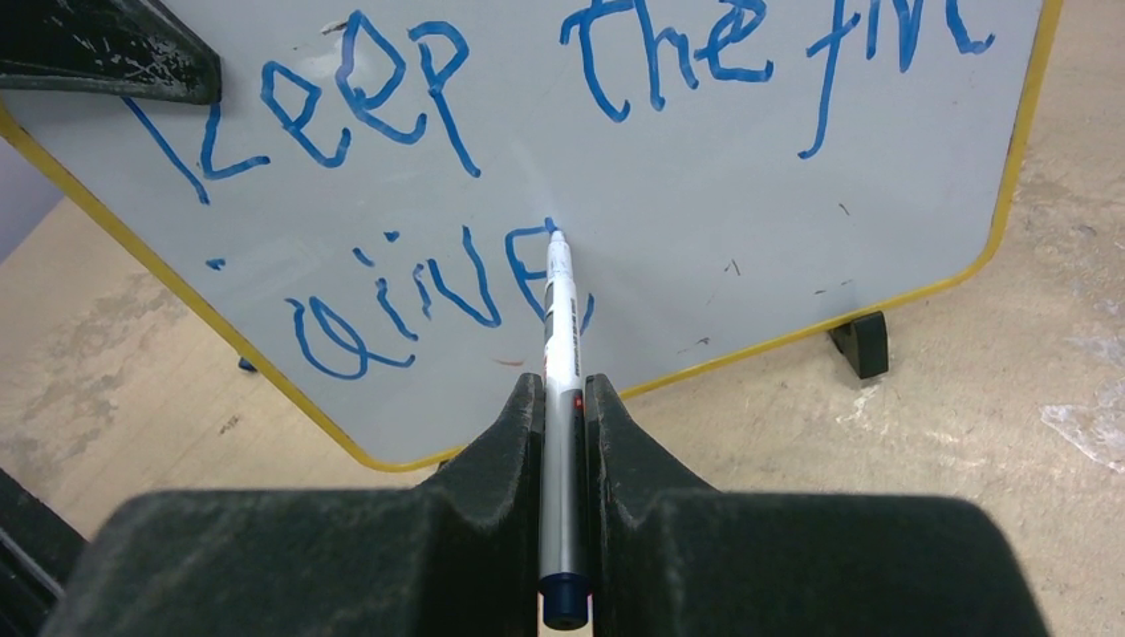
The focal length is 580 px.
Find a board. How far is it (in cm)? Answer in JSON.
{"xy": [763, 149], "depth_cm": 19.6}
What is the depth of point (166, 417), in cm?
36.0
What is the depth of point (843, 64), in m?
0.182
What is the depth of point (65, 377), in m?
0.402
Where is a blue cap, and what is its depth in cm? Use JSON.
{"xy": [564, 587], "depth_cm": 8.9}
